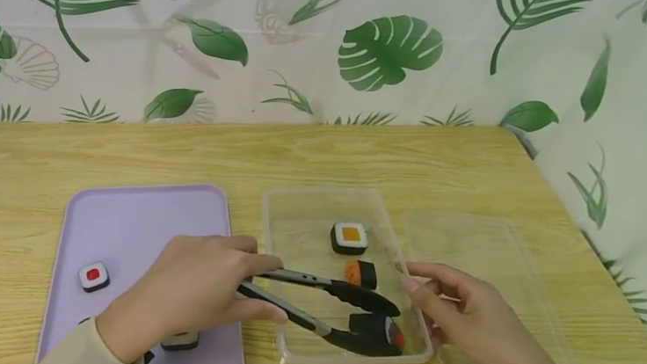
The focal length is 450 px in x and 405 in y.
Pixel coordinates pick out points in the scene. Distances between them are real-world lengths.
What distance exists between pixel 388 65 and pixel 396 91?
2.47 inches

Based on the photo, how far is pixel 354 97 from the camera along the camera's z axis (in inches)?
28.70

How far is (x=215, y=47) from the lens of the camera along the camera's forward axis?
1.936 ft

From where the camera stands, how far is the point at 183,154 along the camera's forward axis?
0.670 meters

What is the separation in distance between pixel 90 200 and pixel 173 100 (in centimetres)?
21.4

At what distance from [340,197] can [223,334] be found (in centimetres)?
25.8

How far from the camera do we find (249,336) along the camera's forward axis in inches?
20.87

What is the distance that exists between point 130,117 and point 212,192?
208 mm

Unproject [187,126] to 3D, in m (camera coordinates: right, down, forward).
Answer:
(-0.217, -0.099, 0.709)

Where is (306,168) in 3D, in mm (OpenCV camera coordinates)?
(-27, -23, 699)

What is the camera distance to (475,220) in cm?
70.1

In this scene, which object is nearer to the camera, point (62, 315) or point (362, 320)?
point (62, 315)

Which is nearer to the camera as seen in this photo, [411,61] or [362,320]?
[362,320]

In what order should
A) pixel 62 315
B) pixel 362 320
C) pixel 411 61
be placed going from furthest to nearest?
pixel 411 61, pixel 362 320, pixel 62 315

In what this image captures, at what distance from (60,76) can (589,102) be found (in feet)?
2.386

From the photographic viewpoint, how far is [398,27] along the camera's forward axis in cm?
61.7

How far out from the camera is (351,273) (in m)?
0.581

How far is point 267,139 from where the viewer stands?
2.371 ft

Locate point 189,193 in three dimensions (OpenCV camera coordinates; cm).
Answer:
(-18.4, 1.9, 61.5)

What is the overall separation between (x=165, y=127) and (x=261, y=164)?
0.174 meters

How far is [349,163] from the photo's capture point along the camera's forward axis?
720mm

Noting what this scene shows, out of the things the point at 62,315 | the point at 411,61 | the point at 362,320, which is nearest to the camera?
the point at 62,315
